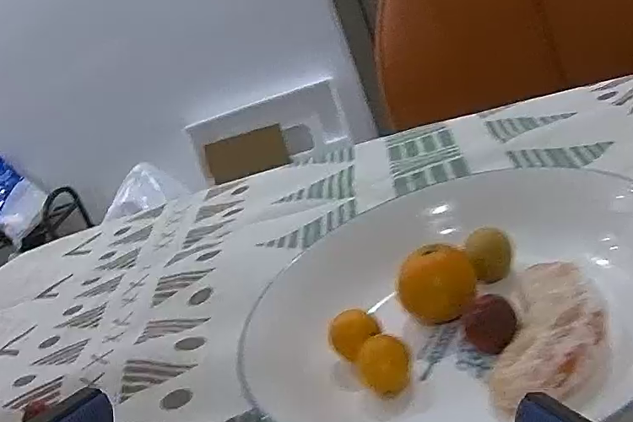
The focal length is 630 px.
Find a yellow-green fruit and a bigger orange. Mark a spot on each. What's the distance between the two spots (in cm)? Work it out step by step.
Yellow-green fruit: at (486, 248), depth ~ 30.1 cm
Bigger orange: at (435, 286), depth ~ 28.6 cm
Difference across the image ~ 3.4 cm
Depth difference = 30.1 - 28.6 = 1.5 cm
Distance = sqrt(difference across the image**2 + depth difference**2) = sqrt(3.4**2 + 1.5**2) = 3.7 cm
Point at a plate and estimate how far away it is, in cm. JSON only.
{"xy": [631, 240], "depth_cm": 26.6}
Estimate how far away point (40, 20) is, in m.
1.74
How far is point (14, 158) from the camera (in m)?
1.97
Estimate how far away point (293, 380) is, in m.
0.27
